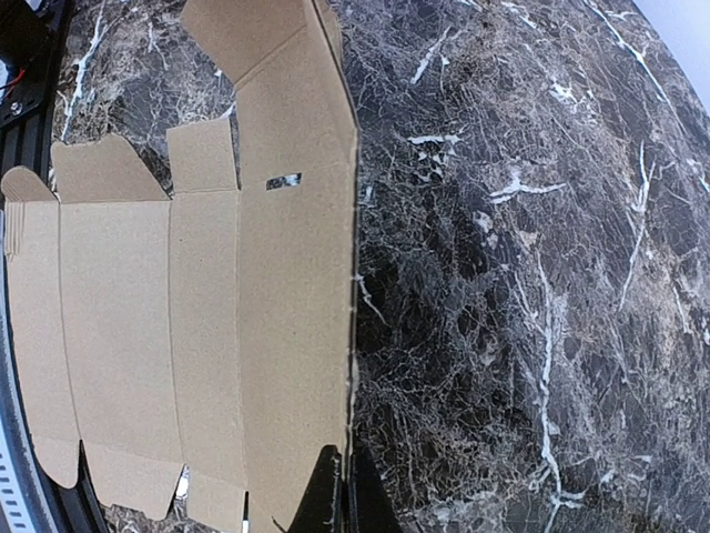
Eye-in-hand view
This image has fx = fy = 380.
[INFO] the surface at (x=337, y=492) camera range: 7.3 cm
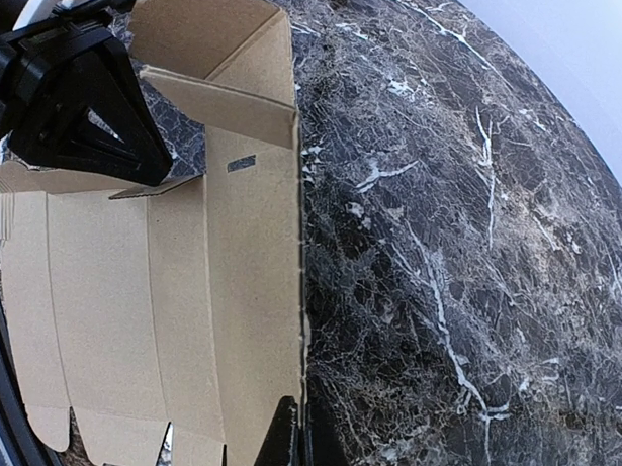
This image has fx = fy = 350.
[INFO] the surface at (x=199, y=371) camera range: 20.0 cm
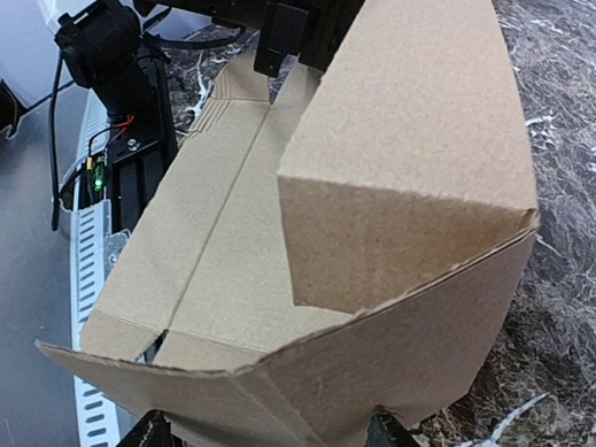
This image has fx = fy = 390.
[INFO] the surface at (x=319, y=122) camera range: 8.0 cm
